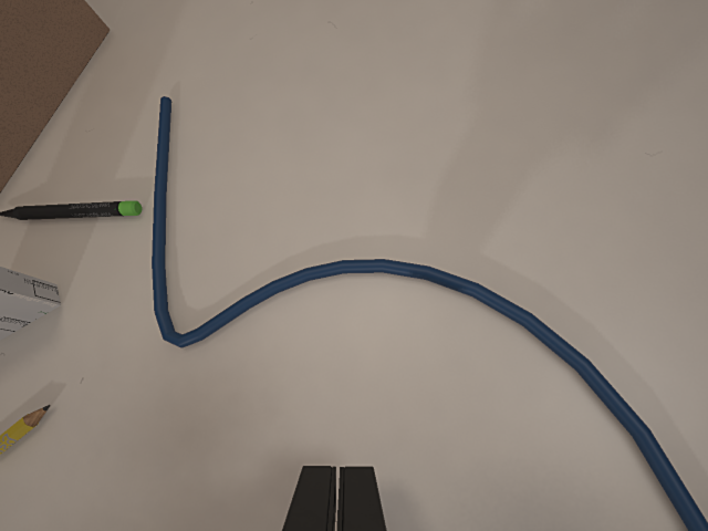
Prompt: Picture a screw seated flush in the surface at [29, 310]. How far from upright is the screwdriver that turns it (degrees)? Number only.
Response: 90

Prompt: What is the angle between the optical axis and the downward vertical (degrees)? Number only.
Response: 23

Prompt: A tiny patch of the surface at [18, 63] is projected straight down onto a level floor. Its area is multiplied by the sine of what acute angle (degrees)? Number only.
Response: 0

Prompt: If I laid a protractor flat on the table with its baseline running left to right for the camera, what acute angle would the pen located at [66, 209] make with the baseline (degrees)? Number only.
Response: 4

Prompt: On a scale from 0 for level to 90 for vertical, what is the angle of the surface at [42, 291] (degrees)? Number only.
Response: 90

